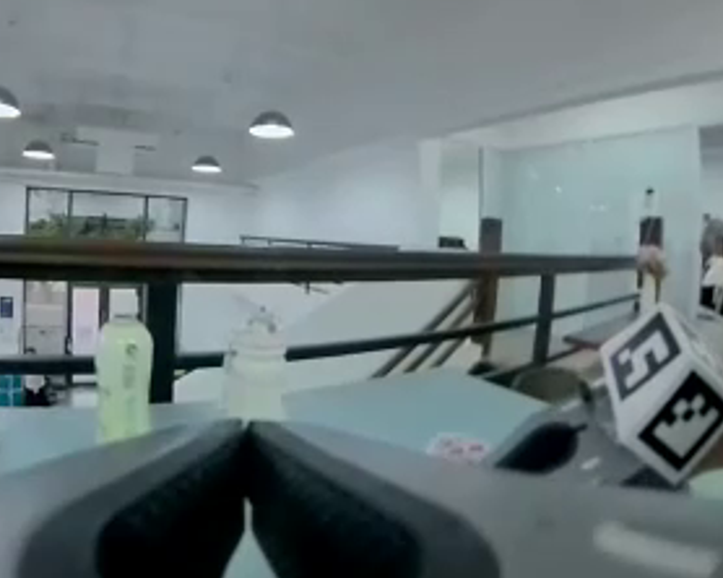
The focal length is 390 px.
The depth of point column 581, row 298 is four hundred sixty-seven centimetres.
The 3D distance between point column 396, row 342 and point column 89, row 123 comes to six hundred fifty-seven centimetres.
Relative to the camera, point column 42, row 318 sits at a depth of six hundred sixty-one centimetres.
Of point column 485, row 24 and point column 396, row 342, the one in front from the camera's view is point column 396, row 342.
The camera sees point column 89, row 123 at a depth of five hundred two centimetres.
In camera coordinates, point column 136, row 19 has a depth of three hundred twenty-five centimetres.
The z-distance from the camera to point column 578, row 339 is one hundred fifty-seven centimetres.
